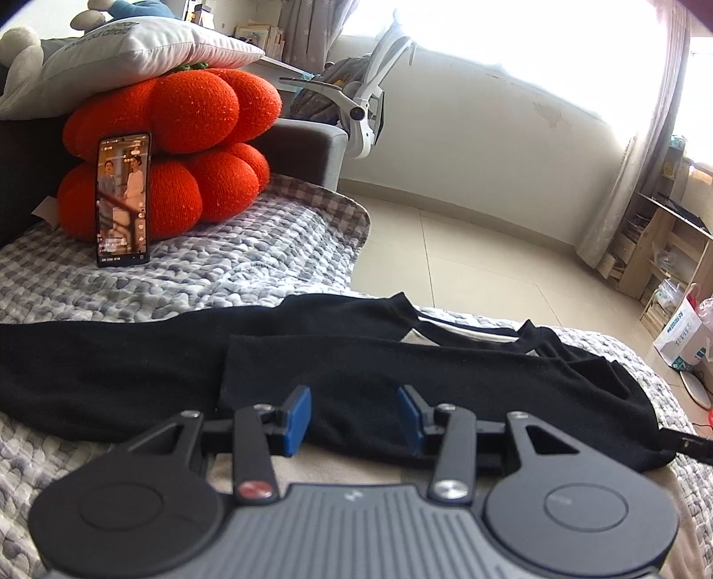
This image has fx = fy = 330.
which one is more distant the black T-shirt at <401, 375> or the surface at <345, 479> The black T-shirt at <401, 375>, I'd say.
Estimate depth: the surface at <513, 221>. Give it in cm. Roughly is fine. That's 214 cm.
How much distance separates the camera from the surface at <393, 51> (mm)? It's 1089 mm away.
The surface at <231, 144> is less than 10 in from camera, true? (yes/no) No
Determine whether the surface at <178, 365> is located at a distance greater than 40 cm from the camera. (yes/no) No
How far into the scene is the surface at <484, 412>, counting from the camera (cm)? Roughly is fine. Around 22 cm.
